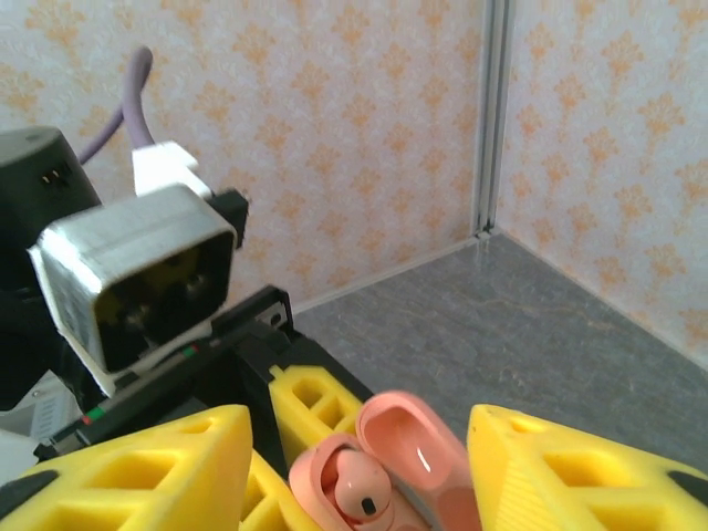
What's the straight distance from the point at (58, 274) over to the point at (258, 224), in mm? Around 631 mm.
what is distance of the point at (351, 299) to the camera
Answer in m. I'd estimate 0.756 m.
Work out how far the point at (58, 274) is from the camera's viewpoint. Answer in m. The point at (58, 274) sits about 0.100 m away.
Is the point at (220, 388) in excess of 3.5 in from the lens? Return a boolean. true
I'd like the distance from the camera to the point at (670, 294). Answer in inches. Close to 23.8 in.
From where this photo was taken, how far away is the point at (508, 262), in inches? The point at (508, 262) sits about 31.1 in away.
